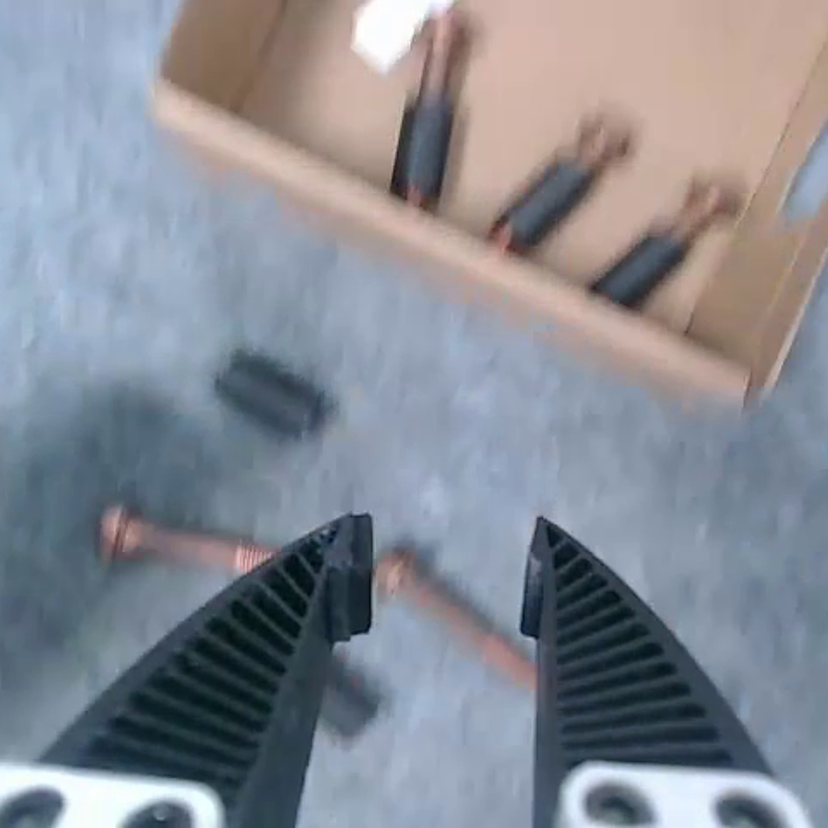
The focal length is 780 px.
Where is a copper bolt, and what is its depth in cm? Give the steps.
Location: (130, 539)
Endpoints: (101, 532), (268, 547)
Span in pixels = sqrt((268 - 101)^2 + (547 - 532)^2) = 168 px
Actual span: about 5.4 cm
Depth = focal length * actual span / span in pixels = 780 * 5.4 / 168 = 25.1 cm
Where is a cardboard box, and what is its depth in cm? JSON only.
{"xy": [723, 85], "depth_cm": 28.9}
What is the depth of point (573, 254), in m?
0.28
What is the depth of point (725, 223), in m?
0.29
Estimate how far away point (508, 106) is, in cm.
28.1
